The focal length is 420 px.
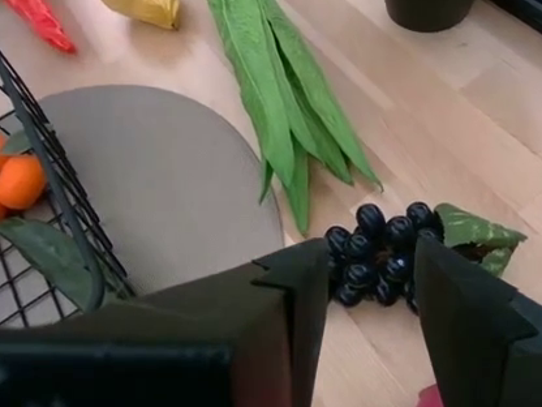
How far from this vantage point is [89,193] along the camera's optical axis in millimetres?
386

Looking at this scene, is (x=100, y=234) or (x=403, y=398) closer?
(x=403, y=398)

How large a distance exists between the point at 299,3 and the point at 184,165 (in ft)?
0.710

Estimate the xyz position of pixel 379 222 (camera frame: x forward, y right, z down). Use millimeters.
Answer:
(263, 70, 12)

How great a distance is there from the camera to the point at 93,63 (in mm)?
459

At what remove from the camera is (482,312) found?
63 mm

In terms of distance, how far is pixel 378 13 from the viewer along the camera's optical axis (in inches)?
16.27

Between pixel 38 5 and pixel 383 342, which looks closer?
pixel 383 342

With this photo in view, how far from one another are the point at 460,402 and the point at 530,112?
0.335 m

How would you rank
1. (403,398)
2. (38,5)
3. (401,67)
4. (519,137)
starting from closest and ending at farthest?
1. (403,398)
2. (519,137)
3. (401,67)
4. (38,5)

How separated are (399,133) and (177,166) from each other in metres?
0.194

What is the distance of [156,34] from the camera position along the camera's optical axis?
0.461 m

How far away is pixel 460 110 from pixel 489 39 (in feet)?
0.297

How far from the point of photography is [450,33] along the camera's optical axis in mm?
384

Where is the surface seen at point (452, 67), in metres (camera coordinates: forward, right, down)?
(0.366, 0.167, -0.125)

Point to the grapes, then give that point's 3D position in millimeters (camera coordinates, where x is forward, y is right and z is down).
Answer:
(378,255), at (262, 69, 33)

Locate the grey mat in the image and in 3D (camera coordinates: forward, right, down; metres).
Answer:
(167, 168), at (0.381, -0.089, -0.030)

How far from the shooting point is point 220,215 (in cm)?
34.8

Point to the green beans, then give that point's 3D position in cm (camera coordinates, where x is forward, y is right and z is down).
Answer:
(278, 91), at (32.1, 0.6, -8.5)

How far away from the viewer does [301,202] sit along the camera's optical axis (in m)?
0.326
